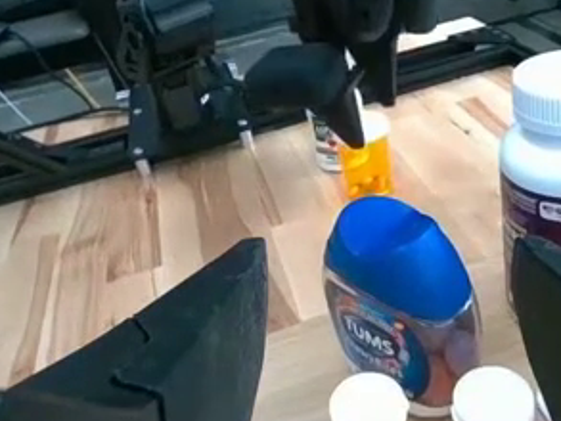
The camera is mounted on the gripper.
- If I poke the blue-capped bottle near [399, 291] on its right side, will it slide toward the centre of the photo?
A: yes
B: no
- A: yes
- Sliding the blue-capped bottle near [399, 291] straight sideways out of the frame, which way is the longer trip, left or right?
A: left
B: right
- A: left
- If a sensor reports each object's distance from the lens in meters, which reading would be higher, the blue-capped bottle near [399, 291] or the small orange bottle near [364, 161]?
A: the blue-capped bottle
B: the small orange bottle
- B: the small orange bottle
